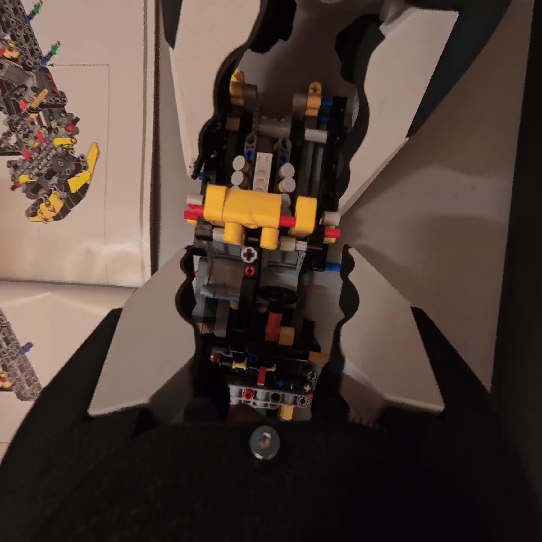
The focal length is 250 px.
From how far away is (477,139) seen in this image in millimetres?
164

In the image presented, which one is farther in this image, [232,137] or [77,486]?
[232,137]

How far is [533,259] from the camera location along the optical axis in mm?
153

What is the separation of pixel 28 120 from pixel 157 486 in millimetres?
238

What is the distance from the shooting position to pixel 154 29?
0.17 meters

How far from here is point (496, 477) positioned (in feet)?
0.16

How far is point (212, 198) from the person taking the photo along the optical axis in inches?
4.18

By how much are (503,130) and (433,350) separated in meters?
0.18

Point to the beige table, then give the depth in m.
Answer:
(441, 227), 0.167 m

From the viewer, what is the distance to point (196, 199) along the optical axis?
12.6 cm

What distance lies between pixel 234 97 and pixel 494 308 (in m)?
0.21

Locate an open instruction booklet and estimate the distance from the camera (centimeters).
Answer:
(70, 131), 16.8 centimeters

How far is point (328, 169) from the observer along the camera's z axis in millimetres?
147

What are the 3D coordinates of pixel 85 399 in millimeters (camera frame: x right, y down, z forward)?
(-45, 31, 61)

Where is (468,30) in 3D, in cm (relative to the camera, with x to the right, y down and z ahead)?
(6.5, -8.1, 8.2)

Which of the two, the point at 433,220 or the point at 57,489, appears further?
the point at 433,220

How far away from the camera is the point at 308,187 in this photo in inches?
6.46

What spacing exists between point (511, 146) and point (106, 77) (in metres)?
0.27

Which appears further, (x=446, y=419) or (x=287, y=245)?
(x=287, y=245)
